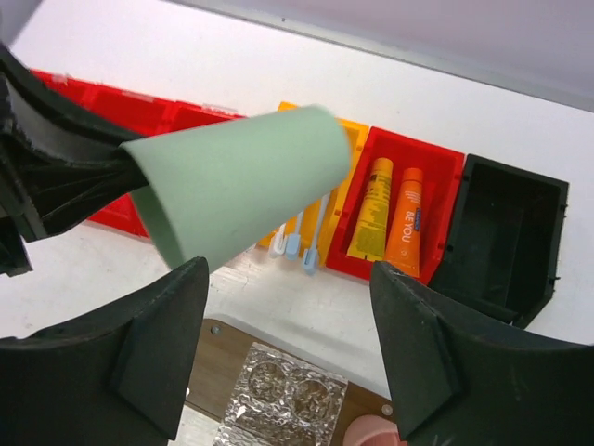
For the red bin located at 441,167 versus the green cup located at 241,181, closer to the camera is the green cup.
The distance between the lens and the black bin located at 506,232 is 0.48 m.
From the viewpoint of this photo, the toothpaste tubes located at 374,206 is 0.47 m away.
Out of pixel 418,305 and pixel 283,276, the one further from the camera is pixel 283,276.
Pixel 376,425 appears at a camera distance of 0.33 m.
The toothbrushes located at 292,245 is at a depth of 0.43 m.
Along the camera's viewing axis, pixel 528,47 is 0.53 m out.
